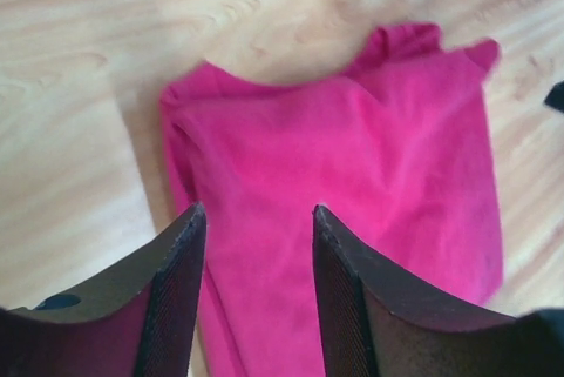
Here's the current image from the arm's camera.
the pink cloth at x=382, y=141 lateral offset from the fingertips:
right: 7.2 centimetres
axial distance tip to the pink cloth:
10.3 centimetres
